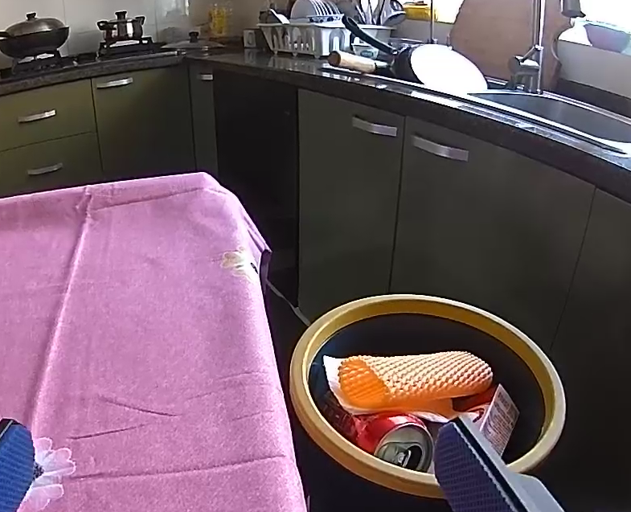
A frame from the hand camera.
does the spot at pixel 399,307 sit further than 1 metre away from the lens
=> no
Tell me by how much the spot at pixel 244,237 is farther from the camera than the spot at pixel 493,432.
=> about 0.112 metres
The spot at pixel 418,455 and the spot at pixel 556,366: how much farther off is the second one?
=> about 0.347 metres
